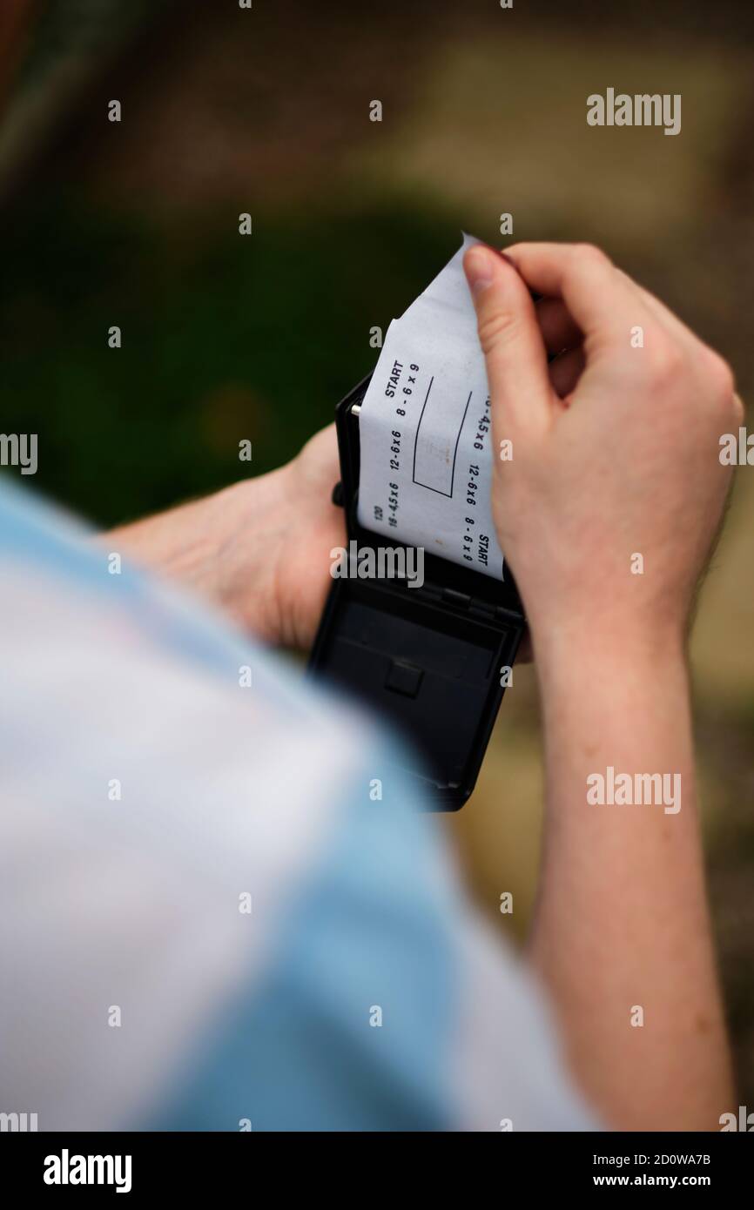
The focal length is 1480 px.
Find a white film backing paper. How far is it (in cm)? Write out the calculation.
Position in the image: (431, 431)
Edge pixels: (434, 552), (465, 238)
Span in the image = √((465 − 434)² + (552 − 238)²) = 316 px
True span ≈ 12.5 cm
Depth = focal length × true span ÷ span in the image = 1480 × 12.5 ÷ 316 = 58.5 cm
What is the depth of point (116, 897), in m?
0.361
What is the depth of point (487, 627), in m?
0.639
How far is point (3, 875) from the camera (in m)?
0.358
